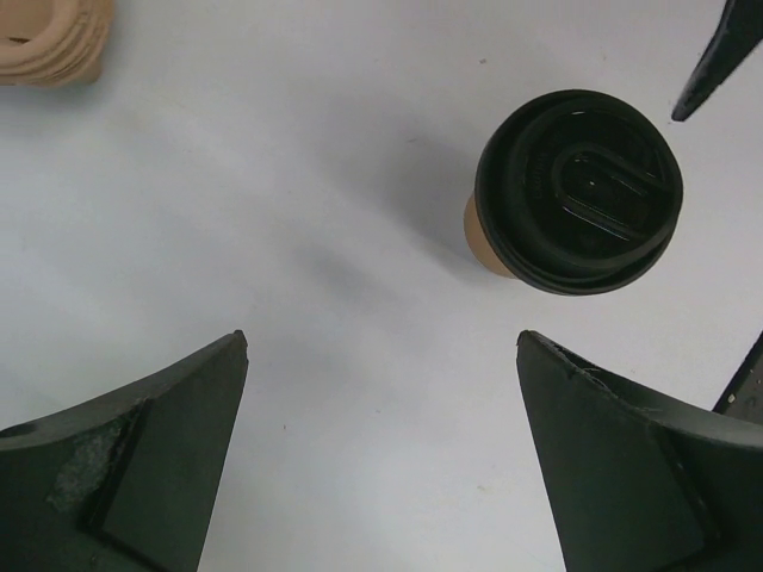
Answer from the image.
Along the gripper's pointing direction, how far is the fingertip plane from the tan pulp cup carrier @ (51, 38)?
Answer: 5.8 inches
The lid closer than 3 inches to the fingertips? (Y/N)
Answer: N
Which direction and how far sideways to align the fingertips with the tan pulp cup carrier @ (51, 38)?
Answer: 6.0 inches to the left
